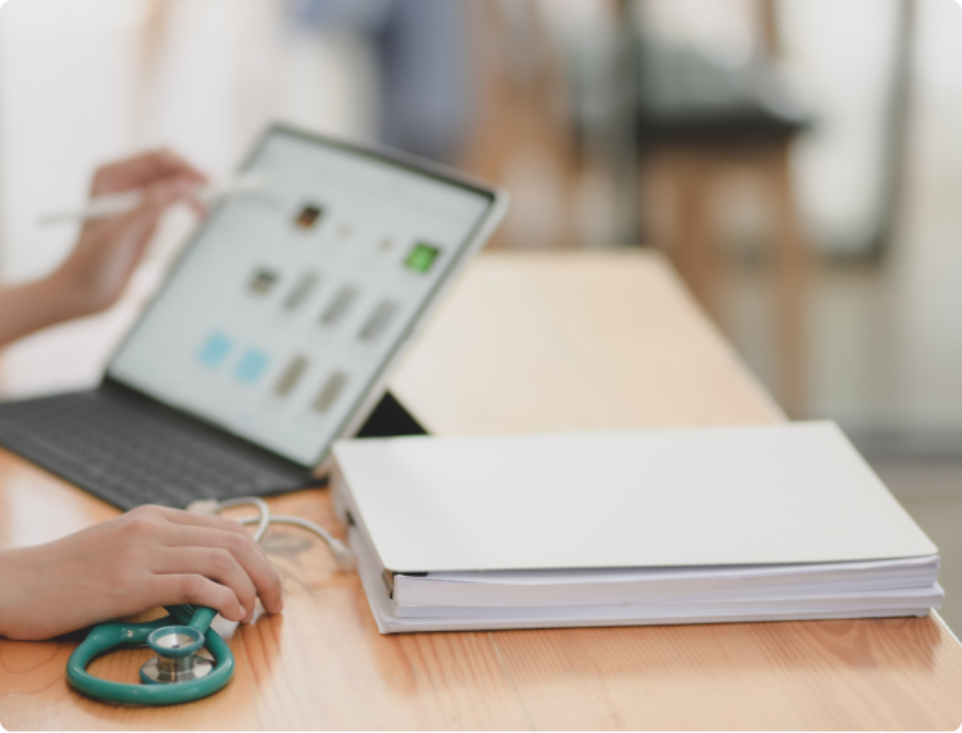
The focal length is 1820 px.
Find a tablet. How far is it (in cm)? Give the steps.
Location: (306, 292)
Opposite edges: (168, 405), (446, 170)
Size in pixels = √((446 - 168)² + (405 - 170)²) = 364 px
Physical size ≈ 22.3 cm
Depth = focal length × physical size / size in pixels = 1820 × 22.3 / 364 = 111.5 cm
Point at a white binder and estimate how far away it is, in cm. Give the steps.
Location: (626, 529)
Opposite edges: (342, 515), (933, 547)
Size in pixels = √((933 - 342)² + (547 - 515)²) = 592 px
Physical size ≈ 29.1 cm
Depth = focal length × physical size / size in pixels = 1820 × 29.1 / 592 = 89.5 cm
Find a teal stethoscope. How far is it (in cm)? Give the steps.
Location: (180, 636)
Opposite edges: (101, 700), (312, 523)
Size in pixels = √((312 - 101)² + (700 - 523)²) = 275 px
Physical size ≈ 12.3 cm
Depth = focal length × physical size / size in pixels = 1820 × 12.3 / 275 = 81.4 cm
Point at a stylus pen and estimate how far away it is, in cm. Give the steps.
Location: (138, 200)
Opposite edges: (40, 219), (263, 182)
Size in pixels = √((263 - 40)² + (219 - 182)²) = 226 px
Physical size ≈ 14.7 cm
Depth = focal length × physical size / size in pixels = 1820 × 14.7 / 226 = 118.4 cm
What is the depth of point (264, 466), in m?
1.046
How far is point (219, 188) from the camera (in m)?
1.162
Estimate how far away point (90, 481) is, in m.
1.018
